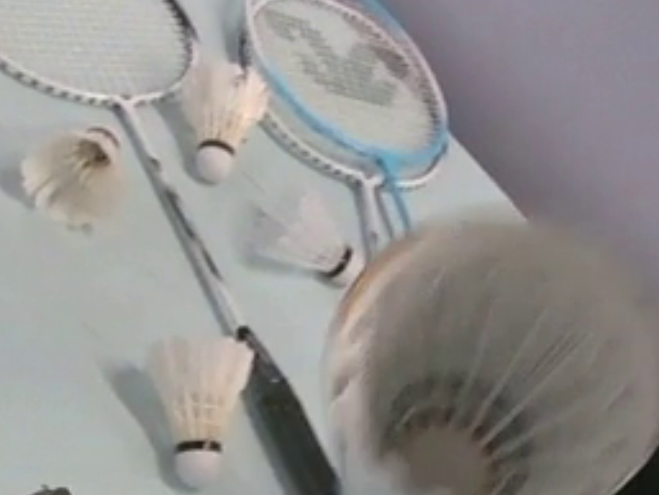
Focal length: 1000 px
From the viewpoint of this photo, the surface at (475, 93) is 99.6cm away.
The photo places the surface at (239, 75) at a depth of 76.6cm.
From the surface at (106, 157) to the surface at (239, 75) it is 12.5cm.
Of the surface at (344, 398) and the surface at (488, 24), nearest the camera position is the surface at (344, 398).
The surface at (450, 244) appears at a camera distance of 20.7cm.
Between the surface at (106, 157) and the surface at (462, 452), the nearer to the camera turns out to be the surface at (462, 452).
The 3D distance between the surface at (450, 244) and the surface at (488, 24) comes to 79.6cm.
